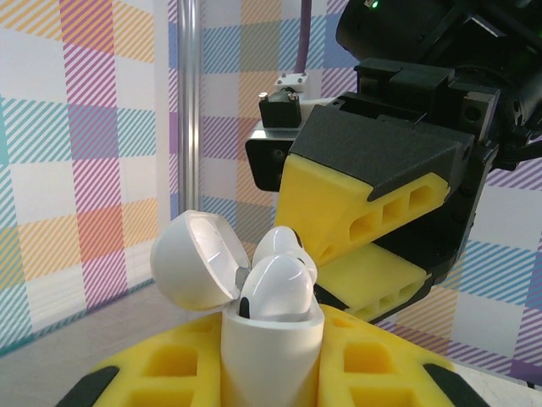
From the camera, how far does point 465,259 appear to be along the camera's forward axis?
20.66 inches

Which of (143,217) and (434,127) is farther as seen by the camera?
(143,217)

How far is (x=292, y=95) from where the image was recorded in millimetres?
190

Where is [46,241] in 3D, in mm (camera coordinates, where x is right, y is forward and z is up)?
(-342, 512, -57)

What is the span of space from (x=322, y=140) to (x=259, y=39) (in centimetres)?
59.2

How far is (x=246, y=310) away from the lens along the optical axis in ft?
0.211

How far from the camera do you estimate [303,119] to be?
197 mm

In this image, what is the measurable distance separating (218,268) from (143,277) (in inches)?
27.29

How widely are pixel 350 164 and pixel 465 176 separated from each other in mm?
57

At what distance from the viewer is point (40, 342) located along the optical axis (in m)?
0.482

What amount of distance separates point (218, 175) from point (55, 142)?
0.319m

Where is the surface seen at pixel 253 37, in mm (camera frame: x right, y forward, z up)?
(-24, 639, 322)

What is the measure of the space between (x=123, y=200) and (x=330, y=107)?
578mm

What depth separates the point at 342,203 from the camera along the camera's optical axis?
0.102m

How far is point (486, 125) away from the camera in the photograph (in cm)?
12.8

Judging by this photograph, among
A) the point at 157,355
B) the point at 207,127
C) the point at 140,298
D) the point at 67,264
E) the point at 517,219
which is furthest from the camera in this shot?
the point at 207,127

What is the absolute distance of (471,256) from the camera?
20.46 inches

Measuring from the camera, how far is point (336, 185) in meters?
0.103

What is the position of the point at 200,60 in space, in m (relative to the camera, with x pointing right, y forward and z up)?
(-0.140, 0.701, 0.305)

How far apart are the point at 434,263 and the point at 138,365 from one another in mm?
136

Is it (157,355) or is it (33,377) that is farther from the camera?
(33,377)

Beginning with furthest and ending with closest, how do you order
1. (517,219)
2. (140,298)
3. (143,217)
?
(143,217) > (140,298) > (517,219)

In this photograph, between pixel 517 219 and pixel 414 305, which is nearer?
pixel 517 219
